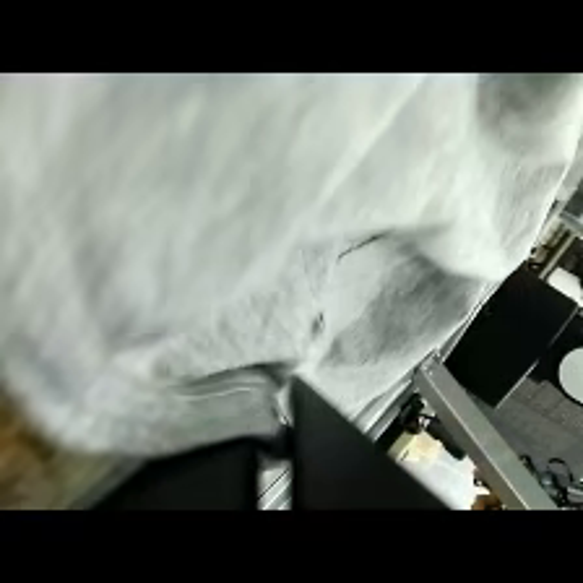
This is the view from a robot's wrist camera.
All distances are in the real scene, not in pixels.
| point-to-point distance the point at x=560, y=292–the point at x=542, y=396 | 116.7 centimetres |
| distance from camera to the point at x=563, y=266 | 298.5 centimetres |
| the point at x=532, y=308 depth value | 60.6 centimetres |
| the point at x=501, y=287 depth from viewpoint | 62.2 centimetres |
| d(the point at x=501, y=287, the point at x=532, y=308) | 3.6 centimetres |
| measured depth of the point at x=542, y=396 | 166.6 centimetres |
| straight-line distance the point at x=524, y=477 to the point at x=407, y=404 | 21.7 centimetres |
